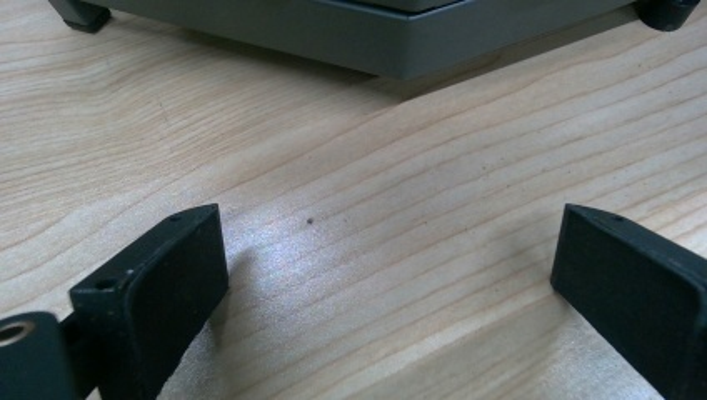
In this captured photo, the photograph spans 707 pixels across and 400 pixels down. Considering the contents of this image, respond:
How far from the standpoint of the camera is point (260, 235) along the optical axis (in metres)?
0.125

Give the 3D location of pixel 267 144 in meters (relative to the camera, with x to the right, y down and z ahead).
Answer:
(-0.034, -0.022, 0.143)

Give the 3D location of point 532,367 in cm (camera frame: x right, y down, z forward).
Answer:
(5.6, 5.3, 11.3)

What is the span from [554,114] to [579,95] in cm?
1.7

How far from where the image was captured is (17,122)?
0.135m

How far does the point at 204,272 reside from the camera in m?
0.080

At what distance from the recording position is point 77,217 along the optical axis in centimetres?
11.9

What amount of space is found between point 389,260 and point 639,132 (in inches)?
4.76

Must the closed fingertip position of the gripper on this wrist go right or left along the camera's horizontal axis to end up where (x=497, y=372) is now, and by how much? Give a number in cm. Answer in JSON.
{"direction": "right", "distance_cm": 3.4}

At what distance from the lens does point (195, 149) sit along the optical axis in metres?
0.139

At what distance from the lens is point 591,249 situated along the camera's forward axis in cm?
8.4

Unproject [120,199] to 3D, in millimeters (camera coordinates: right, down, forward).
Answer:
(-80, 0, 124)

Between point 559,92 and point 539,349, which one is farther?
point 559,92

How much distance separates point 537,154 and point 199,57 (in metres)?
0.153

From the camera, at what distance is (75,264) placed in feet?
0.366

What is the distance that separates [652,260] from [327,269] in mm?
85

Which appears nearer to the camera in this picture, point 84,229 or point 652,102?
point 84,229

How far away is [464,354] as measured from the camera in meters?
0.110

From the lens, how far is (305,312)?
113 mm

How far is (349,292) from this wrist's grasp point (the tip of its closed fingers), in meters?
0.026

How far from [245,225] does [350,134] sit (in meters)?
0.056

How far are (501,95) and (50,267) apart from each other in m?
0.177

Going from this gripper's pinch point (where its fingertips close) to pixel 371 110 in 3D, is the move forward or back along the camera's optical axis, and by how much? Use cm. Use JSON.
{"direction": "forward", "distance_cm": 4.0}

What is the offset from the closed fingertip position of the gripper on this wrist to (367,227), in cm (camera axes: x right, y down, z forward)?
(-0.5, 0.2, 1.6)
